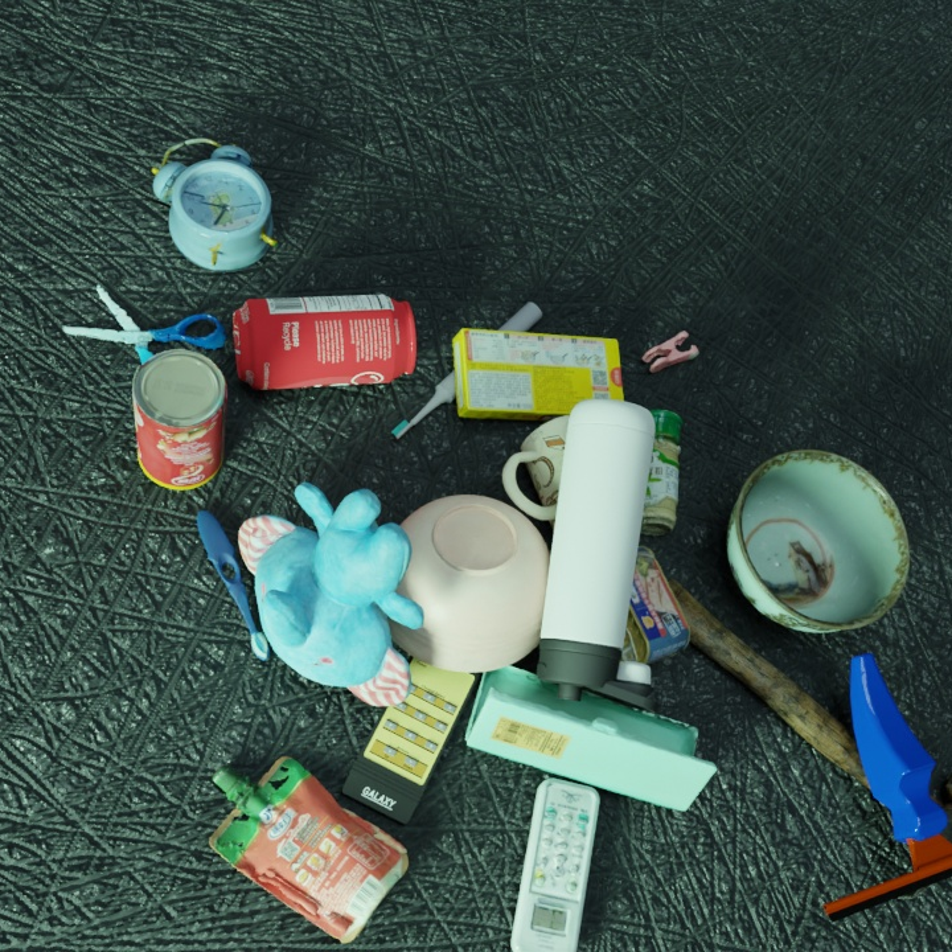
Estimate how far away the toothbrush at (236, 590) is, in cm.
94.9
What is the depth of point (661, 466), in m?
1.055
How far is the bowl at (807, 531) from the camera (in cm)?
105.3
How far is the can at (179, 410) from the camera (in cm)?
92.9
